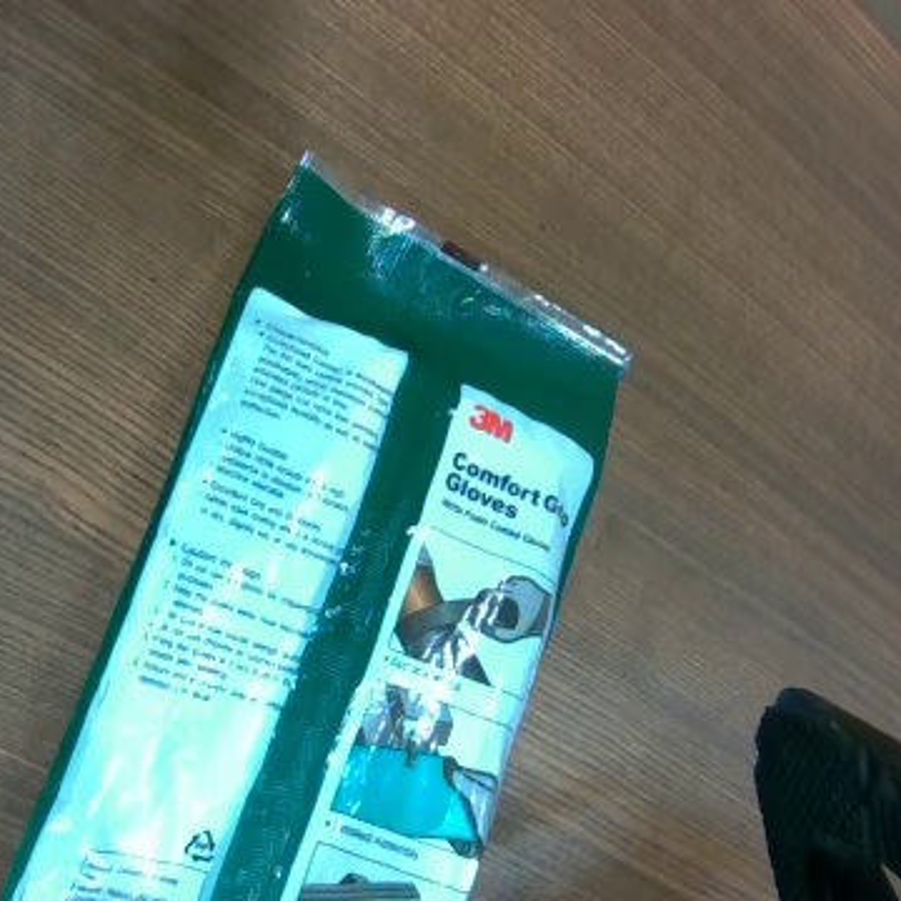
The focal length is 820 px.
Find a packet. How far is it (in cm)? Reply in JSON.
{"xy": [284, 752], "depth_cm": 22.1}
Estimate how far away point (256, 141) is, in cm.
25.3
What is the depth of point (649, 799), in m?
0.282
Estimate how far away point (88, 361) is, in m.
0.226
